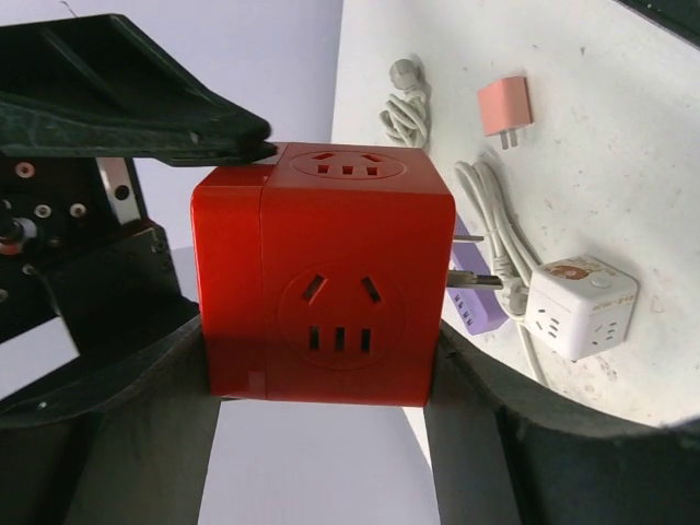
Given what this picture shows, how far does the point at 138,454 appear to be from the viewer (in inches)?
3.17

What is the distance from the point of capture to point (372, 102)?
70.7 centimetres

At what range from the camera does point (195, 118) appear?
0.116 m

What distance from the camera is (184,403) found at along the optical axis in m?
0.104

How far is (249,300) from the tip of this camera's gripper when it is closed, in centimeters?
4.4

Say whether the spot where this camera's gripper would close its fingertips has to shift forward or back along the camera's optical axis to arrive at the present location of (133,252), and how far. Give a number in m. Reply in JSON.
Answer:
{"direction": "forward", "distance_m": 0.039}

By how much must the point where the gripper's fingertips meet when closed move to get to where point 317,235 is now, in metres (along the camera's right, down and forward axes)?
(0.001, -0.025, -0.047)

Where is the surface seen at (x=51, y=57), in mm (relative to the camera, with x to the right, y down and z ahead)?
(-85, -59, 133)

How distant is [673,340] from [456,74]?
0.327 metres

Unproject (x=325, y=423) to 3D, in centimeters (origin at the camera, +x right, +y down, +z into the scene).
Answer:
(-4.5, 29.3, 85.3)

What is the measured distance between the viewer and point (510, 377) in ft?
0.301

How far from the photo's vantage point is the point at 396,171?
4.61 inches

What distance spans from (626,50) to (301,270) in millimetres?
330

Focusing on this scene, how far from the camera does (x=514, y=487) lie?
66 millimetres

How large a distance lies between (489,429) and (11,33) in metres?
0.154

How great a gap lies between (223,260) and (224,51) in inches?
31.12

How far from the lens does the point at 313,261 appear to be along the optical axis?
0.105 meters

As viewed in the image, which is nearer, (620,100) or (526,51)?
(620,100)

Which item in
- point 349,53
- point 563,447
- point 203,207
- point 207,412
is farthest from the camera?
point 349,53

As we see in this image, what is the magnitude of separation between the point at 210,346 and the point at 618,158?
33.9 centimetres

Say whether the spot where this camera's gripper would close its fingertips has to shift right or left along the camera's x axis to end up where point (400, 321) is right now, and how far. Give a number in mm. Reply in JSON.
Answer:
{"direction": "right", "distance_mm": 20}

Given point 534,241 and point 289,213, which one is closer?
point 289,213

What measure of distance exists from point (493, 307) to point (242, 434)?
525 millimetres

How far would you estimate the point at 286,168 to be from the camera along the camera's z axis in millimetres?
117

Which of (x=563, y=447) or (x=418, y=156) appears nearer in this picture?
(x=563, y=447)

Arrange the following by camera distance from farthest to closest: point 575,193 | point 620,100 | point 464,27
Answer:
point 464,27 > point 575,193 > point 620,100

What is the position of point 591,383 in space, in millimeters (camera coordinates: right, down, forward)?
(211, 106, 415)
